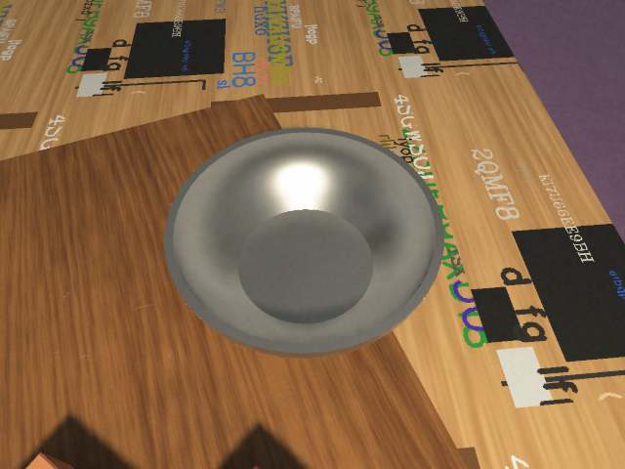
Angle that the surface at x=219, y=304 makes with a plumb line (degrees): 42 degrees
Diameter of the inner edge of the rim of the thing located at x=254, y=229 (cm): 12.9 cm
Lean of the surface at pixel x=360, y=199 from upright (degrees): 49 degrees
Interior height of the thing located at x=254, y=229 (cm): 3.8 cm
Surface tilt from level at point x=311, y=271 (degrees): 0 degrees
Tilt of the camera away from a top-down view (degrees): 36 degrees
